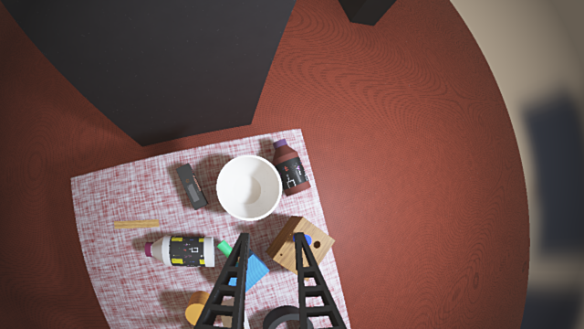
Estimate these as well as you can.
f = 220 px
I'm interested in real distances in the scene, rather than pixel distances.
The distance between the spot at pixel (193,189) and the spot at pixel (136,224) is 6.2 in.
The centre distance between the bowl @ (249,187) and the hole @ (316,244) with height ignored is 6.6 in.
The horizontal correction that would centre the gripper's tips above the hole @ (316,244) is 6.0 in.
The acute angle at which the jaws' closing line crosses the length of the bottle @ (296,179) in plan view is 69°.
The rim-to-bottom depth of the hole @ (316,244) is 0.5 in.
